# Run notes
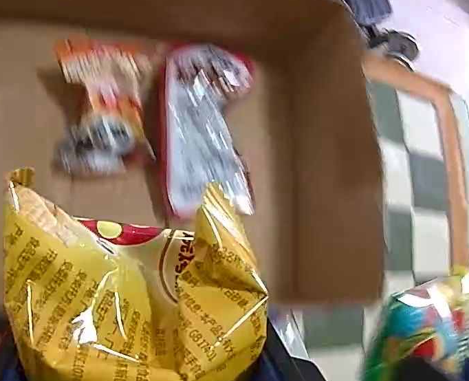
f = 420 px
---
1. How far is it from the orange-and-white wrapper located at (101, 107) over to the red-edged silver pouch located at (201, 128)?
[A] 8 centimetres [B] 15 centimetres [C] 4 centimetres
A
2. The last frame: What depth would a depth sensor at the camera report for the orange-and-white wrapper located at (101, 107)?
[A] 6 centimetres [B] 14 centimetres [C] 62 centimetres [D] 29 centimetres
D
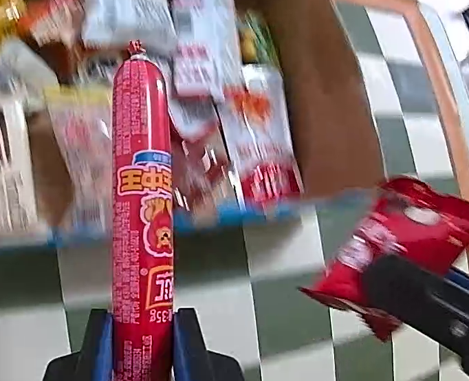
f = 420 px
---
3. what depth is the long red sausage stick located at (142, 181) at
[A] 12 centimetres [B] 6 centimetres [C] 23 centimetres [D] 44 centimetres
A
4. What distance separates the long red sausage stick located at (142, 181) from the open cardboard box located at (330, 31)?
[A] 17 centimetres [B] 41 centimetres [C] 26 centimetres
C
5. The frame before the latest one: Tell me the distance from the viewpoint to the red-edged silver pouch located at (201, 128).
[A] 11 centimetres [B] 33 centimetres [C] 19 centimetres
B
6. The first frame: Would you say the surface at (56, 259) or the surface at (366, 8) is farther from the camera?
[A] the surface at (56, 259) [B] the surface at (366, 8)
B
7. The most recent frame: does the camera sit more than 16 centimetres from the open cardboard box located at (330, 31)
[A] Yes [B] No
A
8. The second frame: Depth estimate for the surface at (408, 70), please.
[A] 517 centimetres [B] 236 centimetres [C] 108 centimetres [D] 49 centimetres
D
